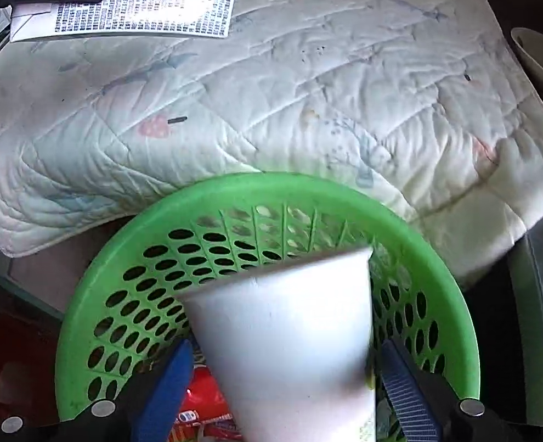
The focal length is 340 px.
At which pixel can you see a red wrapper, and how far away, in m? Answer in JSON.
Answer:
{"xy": [203, 392], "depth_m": 0.236}

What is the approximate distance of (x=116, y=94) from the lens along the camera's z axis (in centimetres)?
25.4

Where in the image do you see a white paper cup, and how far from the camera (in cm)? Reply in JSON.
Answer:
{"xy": [297, 370], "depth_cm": 9.2}

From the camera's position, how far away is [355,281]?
10.0cm

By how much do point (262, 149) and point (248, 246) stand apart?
9.7 cm

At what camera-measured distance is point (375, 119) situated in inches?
8.57

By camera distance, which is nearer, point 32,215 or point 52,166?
point 52,166

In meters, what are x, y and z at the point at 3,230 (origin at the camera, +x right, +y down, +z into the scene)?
(-0.287, 0.001, 0.276)

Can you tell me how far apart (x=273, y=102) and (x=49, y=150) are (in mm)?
187

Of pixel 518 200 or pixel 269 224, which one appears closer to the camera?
pixel 518 200

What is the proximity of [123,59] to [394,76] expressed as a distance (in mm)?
254

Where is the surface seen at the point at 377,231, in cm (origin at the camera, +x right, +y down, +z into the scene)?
(7.4, 0.7, 22.7)

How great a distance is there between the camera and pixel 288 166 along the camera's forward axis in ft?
0.757

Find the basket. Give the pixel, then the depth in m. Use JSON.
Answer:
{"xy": [109, 321], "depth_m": 0.226}

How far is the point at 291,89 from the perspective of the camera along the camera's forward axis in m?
0.237

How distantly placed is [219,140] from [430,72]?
18.9 centimetres

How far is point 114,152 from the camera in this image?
0.231 meters

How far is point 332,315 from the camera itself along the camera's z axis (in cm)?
9.4

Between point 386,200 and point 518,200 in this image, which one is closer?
point 518,200

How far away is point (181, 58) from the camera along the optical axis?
0.274 metres
